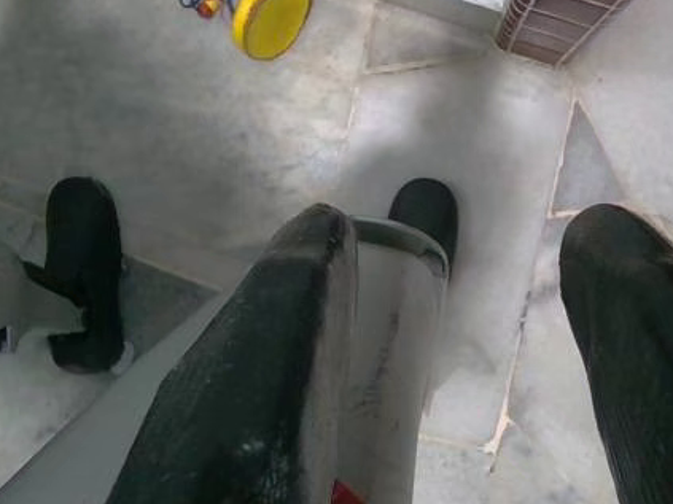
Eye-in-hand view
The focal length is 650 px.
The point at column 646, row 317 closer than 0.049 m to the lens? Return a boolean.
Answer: false
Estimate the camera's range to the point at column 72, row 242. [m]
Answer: ~0.669 m
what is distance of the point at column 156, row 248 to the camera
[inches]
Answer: ~27.0 in
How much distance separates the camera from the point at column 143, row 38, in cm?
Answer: ~65.8 cm
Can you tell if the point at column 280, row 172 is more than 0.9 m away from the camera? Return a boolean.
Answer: false
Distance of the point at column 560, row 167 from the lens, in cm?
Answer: ~61.0 cm
